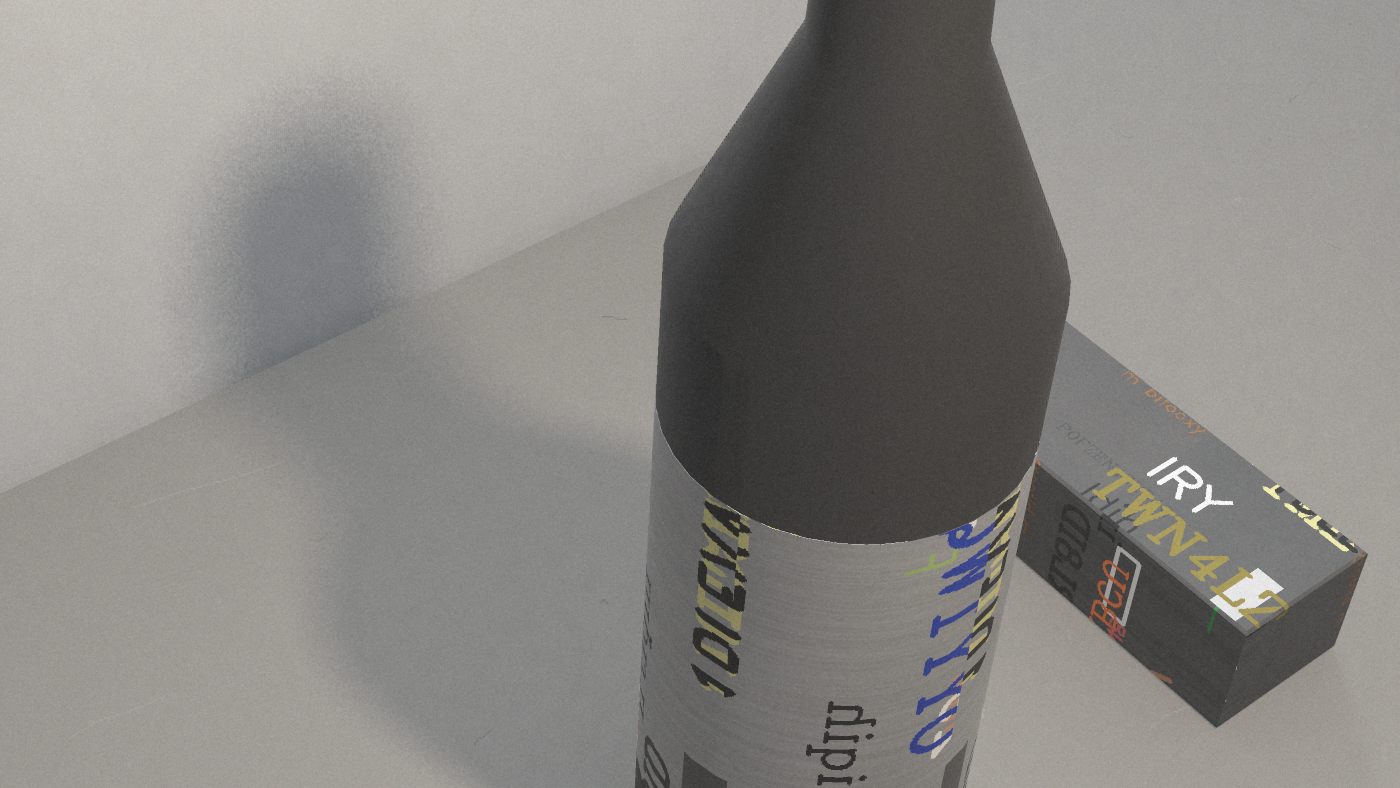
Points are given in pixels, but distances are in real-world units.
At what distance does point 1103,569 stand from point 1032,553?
2.7 cm

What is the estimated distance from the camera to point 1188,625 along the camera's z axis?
589 millimetres

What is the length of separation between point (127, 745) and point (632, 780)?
4.91 inches

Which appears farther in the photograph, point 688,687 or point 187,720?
point 187,720

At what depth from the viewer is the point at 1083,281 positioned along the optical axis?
28.45 inches

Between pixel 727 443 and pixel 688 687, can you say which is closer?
pixel 727 443

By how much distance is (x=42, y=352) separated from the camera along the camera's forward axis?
0.616m

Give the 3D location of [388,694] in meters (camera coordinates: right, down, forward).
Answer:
(-0.079, 0.076, 0.592)

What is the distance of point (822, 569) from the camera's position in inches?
17.28

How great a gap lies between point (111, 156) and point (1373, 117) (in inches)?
16.83

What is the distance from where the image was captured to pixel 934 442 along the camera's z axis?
417 mm

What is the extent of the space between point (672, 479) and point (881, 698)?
62 millimetres

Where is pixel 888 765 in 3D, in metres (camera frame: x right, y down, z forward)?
(0.039, 0.077, 0.483)

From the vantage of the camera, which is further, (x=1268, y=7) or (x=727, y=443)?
(x=1268, y=7)

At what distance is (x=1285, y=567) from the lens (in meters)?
0.589

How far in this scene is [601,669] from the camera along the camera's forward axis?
23.69 inches

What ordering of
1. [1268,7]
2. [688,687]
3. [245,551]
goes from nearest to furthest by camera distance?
[688,687] → [245,551] → [1268,7]

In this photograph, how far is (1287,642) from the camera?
594 millimetres

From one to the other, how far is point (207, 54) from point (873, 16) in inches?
10.37

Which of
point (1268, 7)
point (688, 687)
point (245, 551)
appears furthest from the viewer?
point (1268, 7)

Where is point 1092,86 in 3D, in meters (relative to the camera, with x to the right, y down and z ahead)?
(0.133, -0.105, 0.797)

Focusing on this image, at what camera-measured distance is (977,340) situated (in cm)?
40.9

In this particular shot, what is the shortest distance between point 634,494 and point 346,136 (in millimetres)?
126
